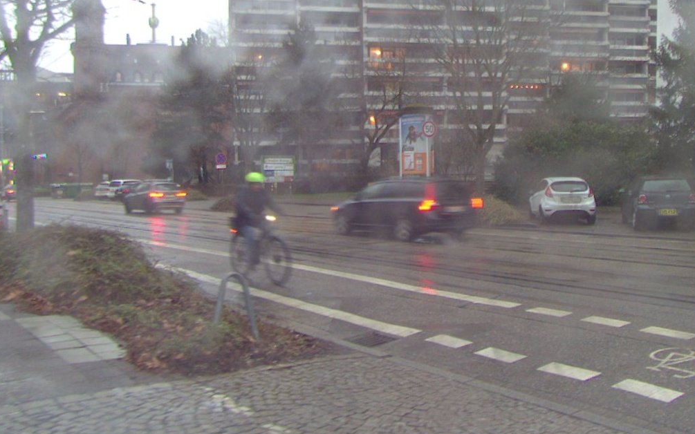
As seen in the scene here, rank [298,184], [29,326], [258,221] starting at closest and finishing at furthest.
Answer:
[29,326]
[258,221]
[298,184]

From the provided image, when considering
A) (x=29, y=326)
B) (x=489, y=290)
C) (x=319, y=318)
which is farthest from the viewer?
(x=489, y=290)

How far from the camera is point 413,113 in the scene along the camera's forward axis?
27.7 meters

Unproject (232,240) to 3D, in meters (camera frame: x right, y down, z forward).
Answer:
(-1.88, 0.36, 11.13)

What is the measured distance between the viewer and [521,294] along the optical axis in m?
8.82

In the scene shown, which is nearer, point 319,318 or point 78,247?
point 319,318

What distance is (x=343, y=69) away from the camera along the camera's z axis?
5906 cm

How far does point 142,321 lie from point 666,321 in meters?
5.63

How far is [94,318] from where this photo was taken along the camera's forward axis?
7497 mm

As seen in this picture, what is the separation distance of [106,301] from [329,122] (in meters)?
51.6

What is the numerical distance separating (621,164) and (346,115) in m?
37.7

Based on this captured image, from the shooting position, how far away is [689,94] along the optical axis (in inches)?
856

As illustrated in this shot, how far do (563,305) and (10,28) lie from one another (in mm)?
12117

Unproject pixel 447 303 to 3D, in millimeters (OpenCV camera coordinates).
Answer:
(1271, 1044, 8657)

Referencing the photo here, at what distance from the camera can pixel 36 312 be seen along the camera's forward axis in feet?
26.2

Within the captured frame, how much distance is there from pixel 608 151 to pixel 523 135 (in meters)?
4.89

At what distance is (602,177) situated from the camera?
1042 inches

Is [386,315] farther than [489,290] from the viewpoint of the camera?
No

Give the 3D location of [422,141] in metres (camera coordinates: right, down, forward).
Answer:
(2.68, -2.64, 24.51)

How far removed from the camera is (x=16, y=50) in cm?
1402

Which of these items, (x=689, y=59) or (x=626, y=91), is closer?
(x=689, y=59)

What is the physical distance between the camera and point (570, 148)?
2786 cm

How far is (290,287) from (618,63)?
55.8 metres
